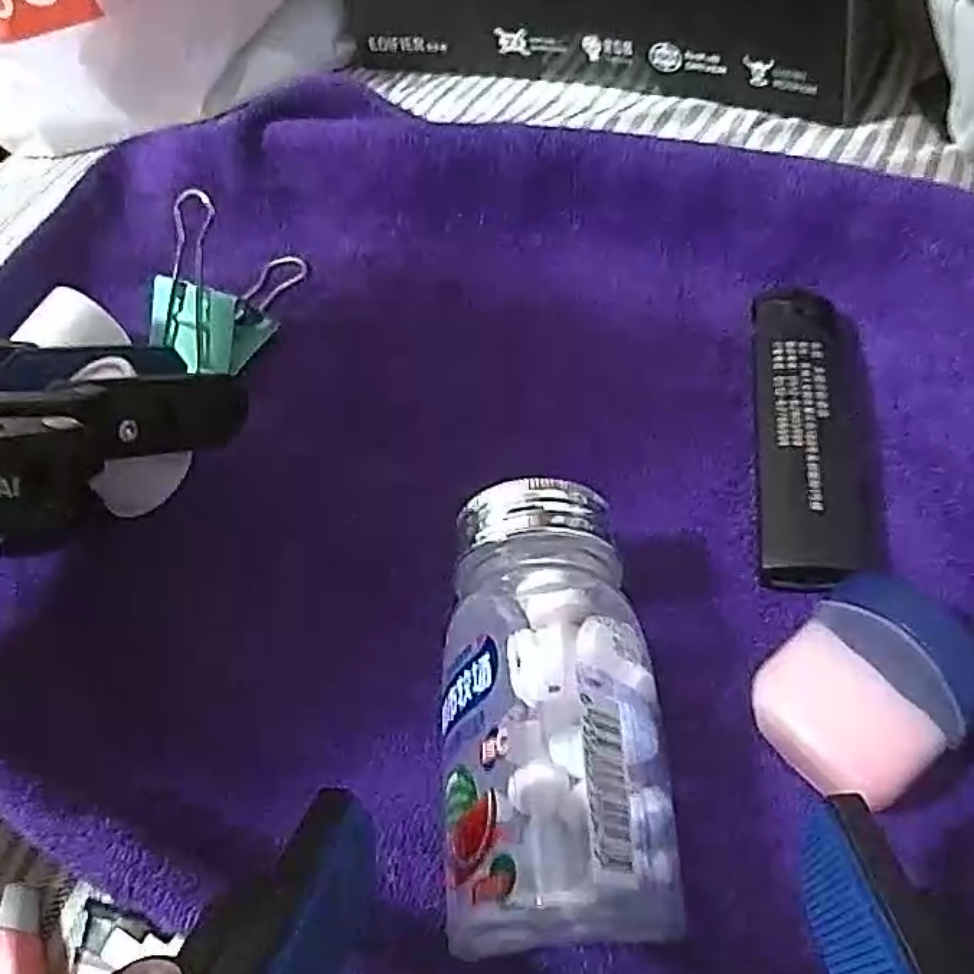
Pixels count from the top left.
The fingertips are 3.2 centimeters off the bed.
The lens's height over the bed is 16.2 centimeters.
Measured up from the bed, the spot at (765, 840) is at 0.0 centimeters.
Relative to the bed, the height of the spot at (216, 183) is 1.7 centimeters.
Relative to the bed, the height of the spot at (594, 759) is 3.4 centimeters.
